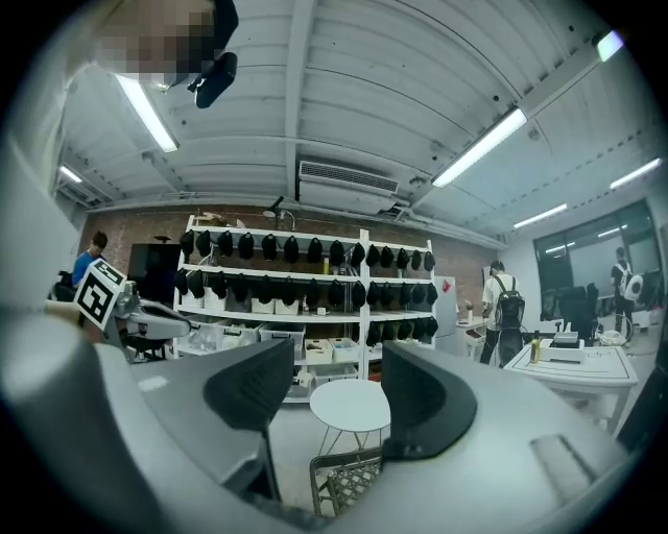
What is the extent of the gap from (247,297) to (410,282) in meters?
1.82

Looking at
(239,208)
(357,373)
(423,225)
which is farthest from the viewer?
(423,225)

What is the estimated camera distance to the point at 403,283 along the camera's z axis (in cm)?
175.1

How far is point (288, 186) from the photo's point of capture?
79.06 inches

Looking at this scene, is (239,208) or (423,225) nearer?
(239,208)

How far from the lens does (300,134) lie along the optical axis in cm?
139.3

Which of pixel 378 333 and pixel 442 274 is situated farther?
pixel 442 274

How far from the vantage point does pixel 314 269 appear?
2203mm

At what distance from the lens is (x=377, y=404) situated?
0.66 m

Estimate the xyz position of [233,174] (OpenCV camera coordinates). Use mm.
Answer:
(-1565, -1372, 1931)

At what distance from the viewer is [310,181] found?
1828mm

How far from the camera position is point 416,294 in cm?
173.6

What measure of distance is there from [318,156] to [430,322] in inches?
97.33

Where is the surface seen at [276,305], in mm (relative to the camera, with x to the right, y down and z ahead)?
(-627, 410, 1535)

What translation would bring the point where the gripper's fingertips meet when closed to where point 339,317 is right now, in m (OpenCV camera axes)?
(0.035, 0.476, 1.438)

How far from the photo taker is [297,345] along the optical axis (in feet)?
4.46

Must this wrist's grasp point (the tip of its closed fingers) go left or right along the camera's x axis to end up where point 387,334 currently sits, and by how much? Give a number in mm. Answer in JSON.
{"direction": "right", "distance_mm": 551}

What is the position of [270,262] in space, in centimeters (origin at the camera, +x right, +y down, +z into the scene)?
(-92.1, -4.2, 209.7)

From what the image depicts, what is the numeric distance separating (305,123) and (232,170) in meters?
1.34

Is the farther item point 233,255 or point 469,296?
point 469,296

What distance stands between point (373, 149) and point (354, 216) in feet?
3.33

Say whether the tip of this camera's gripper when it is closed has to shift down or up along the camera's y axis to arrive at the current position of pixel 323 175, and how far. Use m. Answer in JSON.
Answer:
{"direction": "up", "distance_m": 1.112}

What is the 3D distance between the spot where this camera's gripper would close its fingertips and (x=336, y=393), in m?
0.96

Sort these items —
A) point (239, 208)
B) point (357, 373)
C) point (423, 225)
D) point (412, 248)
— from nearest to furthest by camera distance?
point (357, 373)
point (412, 248)
point (239, 208)
point (423, 225)

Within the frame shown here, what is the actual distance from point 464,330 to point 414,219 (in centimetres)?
201.8

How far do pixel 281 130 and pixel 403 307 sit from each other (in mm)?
2857

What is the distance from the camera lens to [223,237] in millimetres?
1343
